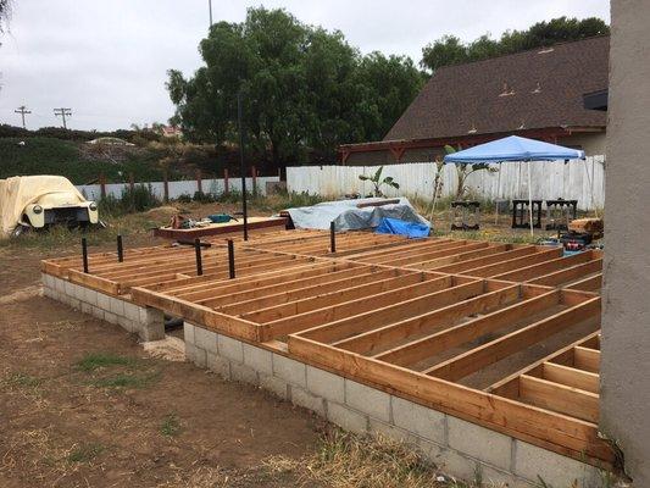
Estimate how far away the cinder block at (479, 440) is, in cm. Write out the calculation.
Opposite edges: (447, 431), (511, 455)
Physical span ≈ 35.0 cm
Span in the image = sqrt((511 - 447)^2 + (455 - 431)^2) = 68 px
Focal length ≈ 560 px
Distance = focal length * physical span / span in the image = 560 * 35.0 / 68 = 288.2 cm
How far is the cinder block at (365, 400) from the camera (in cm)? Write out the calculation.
Opposite edges: (345, 391), (390, 408)
Physical span ≈ 29.4 cm
Span in the image = sqrt((390 - 345)^2 + (408 - 391)^2) = 48 px
Distance = focal length * physical span / span in the image = 560 * 29.4 / 48 = 343.0 cm
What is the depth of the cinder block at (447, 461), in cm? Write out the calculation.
Opposite edges: (415, 447), (479, 471)
Physical span ≈ 36.7 cm
Span in the image = sqrt((479 - 415)^2 + (471 - 447)^2) = 68 px
Distance = focal length * physical span / span in the image = 560 * 36.7 / 68 = 302.2 cm
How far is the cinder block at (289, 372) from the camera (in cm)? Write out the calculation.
Opposite edges: (272, 364), (306, 377)
Physical span ≈ 25.5 cm
Span in the image = sqrt((306 - 272)^2 + (377 - 364)^2) = 36 px
Distance = focal length * physical span / span in the image = 560 * 25.5 / 36 = 396.7 cm
